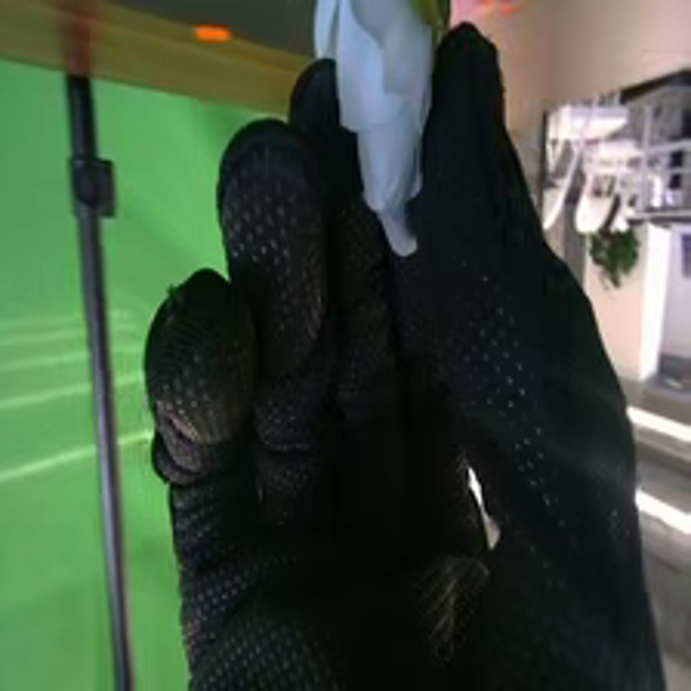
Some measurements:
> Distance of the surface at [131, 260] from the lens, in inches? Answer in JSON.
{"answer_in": 42.8}
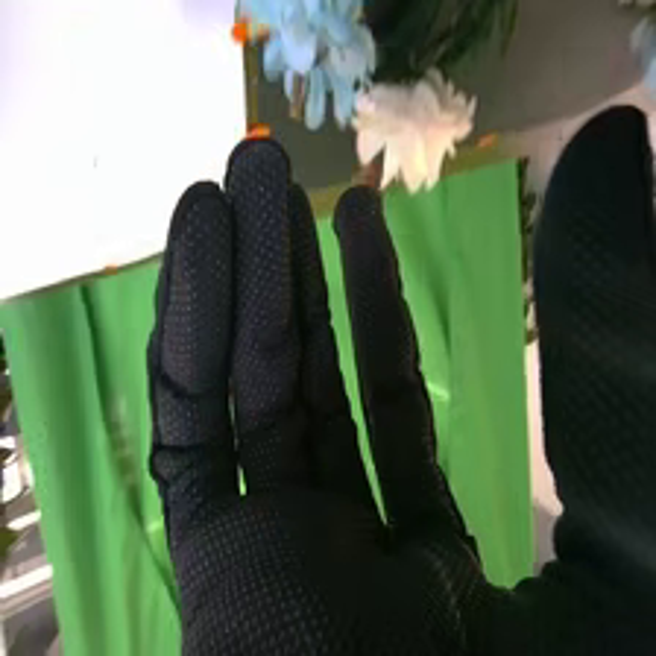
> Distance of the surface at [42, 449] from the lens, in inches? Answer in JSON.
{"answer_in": 45.0}
